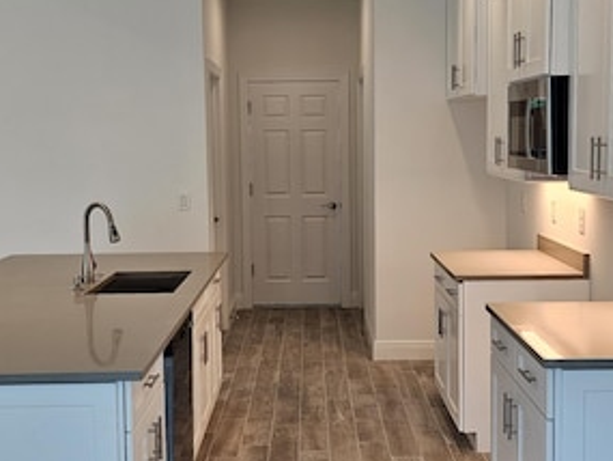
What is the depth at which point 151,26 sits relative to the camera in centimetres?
572

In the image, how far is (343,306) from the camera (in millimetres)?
7877

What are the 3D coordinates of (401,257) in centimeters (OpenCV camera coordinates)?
(62, 18, 586)

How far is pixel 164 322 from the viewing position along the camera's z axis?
3074 millimetres

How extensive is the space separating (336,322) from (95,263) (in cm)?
323

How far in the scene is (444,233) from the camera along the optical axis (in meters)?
5.83

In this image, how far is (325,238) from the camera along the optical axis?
7.90m

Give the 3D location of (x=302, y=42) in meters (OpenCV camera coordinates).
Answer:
(-0.04, -1.61, 7.66)

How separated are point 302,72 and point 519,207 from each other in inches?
116

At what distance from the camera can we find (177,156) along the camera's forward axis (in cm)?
583

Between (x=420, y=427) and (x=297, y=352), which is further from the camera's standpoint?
(x=297, y=352)

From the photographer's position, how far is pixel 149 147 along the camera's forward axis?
5.83m

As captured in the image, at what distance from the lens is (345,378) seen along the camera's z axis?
220 inches

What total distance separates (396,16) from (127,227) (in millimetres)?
2223

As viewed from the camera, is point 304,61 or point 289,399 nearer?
point 289,399

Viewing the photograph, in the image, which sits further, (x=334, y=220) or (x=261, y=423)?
(x=334, y=220)

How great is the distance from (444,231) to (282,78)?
8.33ft

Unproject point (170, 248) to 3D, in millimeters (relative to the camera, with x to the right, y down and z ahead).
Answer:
(-895, 121, 5891)

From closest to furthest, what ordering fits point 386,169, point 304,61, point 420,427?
point 420,427
point 386,169
point 304,61

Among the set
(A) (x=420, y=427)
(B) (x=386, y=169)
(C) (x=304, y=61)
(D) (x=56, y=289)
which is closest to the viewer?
(D) (x=56, y=289)

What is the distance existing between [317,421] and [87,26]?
2.91m

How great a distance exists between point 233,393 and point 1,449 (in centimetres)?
284

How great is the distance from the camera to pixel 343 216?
788 centimetres
